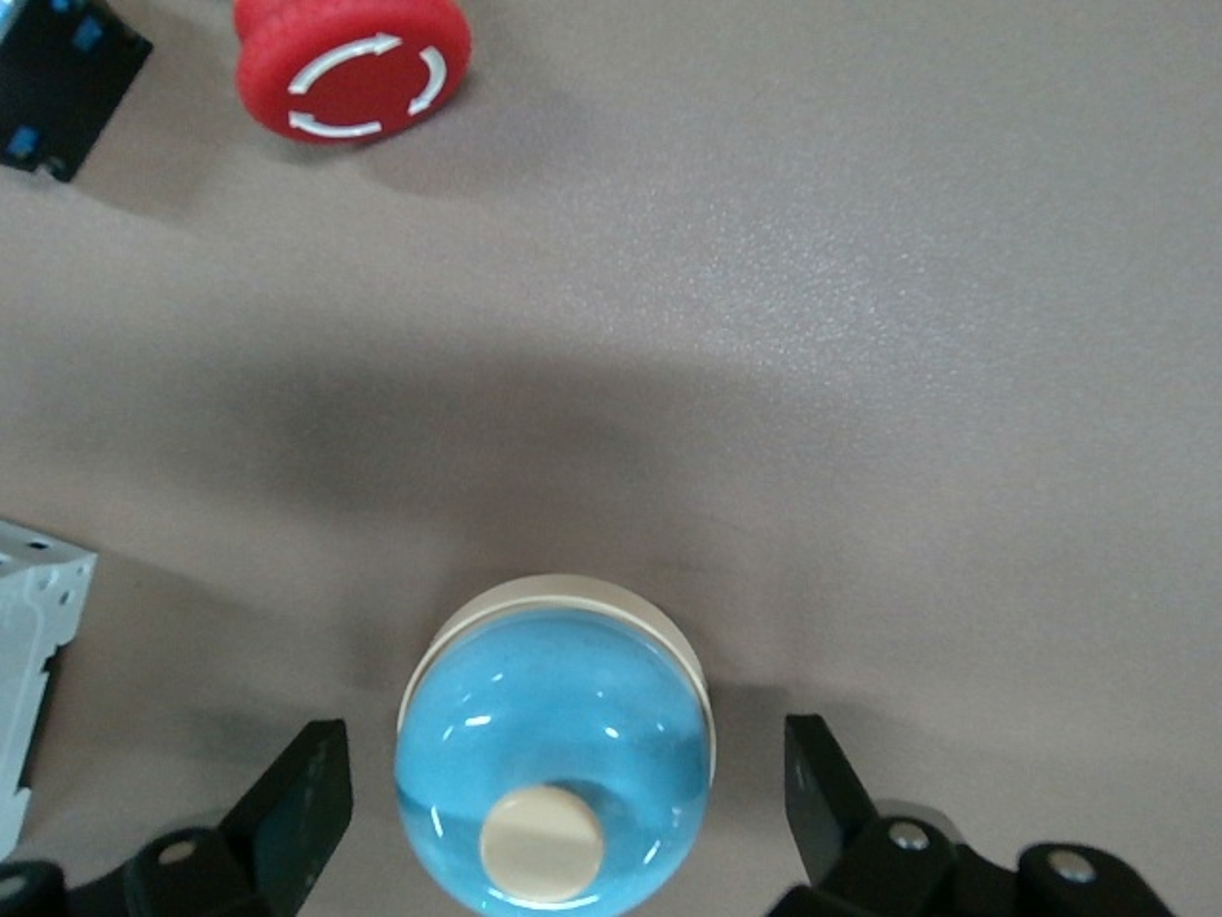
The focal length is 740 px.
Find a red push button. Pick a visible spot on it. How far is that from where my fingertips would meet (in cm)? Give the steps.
Where the fingertips would meet: pixel (566, 730), depth ≈ 16.4 cm
Red push button: pixel (333, 71), depth ≈ 11.4 cm
Ahead = object depth − fingertip depth = 11.4 − 16.4 = -5.0 cm
Right of the fingertips ≈ -3.3 cm
Down from the fingertips ≈ -12.0 cm
Total distance = √(ahead² + right² + down²) = √((-5.0)² + (-3.3)² + (-12.0)²) = 13.4 cm
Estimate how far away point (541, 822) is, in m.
0.115
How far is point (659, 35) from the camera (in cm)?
13.8
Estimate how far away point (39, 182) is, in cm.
14.0
